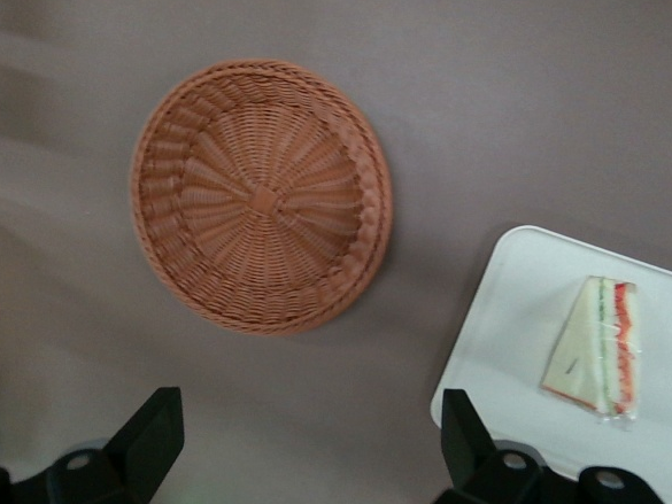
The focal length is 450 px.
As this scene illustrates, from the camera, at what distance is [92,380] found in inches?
24.91

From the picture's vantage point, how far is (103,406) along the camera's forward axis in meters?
0.64

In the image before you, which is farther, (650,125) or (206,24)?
(206,24)

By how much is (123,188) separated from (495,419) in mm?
537

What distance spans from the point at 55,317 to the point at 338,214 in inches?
16.95

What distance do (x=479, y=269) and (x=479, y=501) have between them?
434 millimetres

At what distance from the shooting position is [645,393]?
485 mm

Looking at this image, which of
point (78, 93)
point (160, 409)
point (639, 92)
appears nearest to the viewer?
point (160, 409)

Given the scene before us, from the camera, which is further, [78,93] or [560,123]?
[78,93]

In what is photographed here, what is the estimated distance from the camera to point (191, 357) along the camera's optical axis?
1.947 ft

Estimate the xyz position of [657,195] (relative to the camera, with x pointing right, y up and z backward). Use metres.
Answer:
(0.331, 0.058, -0.446)

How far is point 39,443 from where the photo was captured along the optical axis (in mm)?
673

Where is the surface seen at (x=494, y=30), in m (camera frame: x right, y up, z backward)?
(0.161, 0.226, -0.447)

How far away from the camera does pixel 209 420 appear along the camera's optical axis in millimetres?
607

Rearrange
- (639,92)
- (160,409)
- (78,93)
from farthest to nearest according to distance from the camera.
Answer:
1. (78,93)
2. (639,92)
3. (160,409)

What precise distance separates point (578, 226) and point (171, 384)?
543mm

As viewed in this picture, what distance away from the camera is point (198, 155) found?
52.2 cm

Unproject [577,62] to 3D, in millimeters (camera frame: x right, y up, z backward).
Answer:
(242, 190, -438)

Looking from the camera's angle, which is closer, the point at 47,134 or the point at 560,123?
the point at 560,123

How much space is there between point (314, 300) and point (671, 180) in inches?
15.46

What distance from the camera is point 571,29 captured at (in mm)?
433

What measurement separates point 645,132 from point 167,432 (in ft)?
1.65

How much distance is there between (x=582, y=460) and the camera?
0.51m
